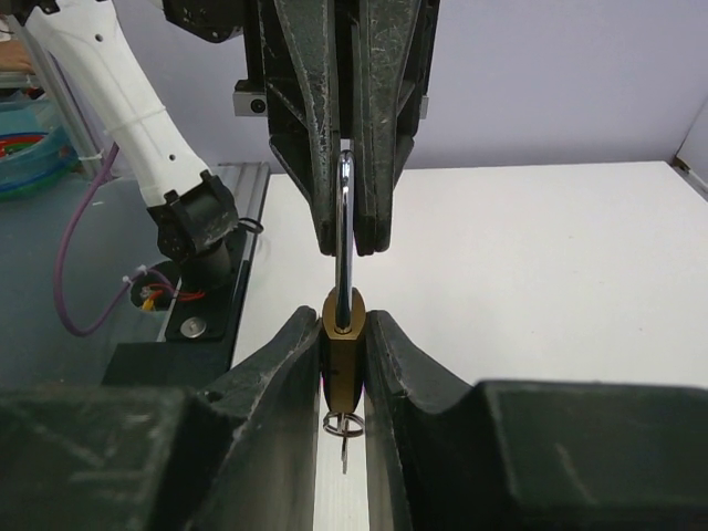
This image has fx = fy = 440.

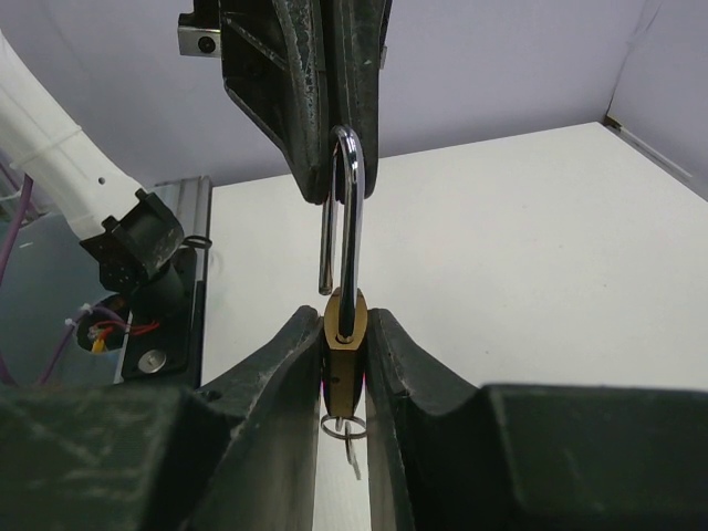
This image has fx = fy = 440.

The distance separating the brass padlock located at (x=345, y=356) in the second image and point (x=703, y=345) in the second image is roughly 486 mm.
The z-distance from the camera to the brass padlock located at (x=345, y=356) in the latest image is 118 mm.
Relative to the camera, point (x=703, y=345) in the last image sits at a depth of 439 mm.
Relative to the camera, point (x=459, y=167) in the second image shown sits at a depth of 708 mm.
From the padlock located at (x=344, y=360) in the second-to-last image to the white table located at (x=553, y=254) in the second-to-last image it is 549 mm.
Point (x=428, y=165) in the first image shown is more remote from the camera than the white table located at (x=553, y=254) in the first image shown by 203 mm.
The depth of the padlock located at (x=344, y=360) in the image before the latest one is 121 mm.
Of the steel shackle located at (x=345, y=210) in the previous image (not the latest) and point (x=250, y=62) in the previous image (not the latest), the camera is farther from point (x=250, y=62) in the previous image (not the latest).
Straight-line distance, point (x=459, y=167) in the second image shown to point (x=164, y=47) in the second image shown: 473 mm.
